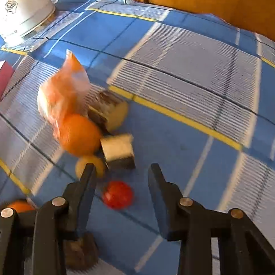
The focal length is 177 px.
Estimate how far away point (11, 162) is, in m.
0.182
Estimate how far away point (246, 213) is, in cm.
12.1
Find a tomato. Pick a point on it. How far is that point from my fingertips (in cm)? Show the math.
Where the fingertips would meet: at (123, 170), depth ≈ 12.9 cm
Tomato: at (118, 194), depth ≈ 13.6 cm
Ahead = object depth − fingertip depth = 13.6 − 12.9 = 0.7 cm
Right of the fingertips ≈ -0.4 cm
Down from the fingertips ≈ 2.2 cm
Straight-line distance = √(ahead² + right² + down²) = √(0.7² + (-0.4)² + 2.2²) = 2.3 cm
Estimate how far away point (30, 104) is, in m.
0.218
